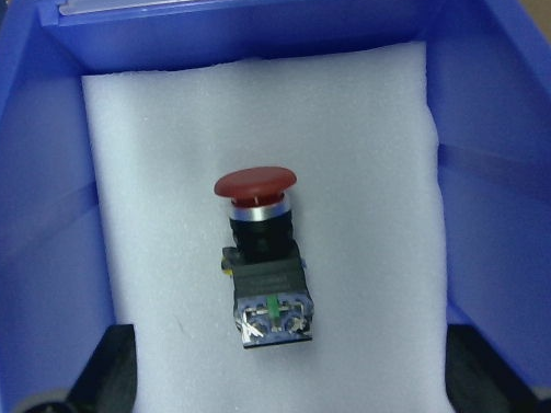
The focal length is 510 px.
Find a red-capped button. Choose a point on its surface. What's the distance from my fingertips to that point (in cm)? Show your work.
Where the fingertips would meet: at (295, 334), depth ≈ 16.0 cm
Red-capped button: at (251, 187), depth ≈ 22.2 cm
Forward = object depth - fingertip depth = 22.2 - 16.0 = 6.2 cm
Right of the fingertips ≈ -1.4 cm
Down from the fingertips ≈ -4.2 cm
Total distance = √(forward² + right² + down²) = √(6.2² + (-1.4)² + (-4.2)²) = 7.6 cm
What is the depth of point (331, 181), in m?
0.256
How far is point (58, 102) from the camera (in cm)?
22.0
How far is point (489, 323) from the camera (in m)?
0.221
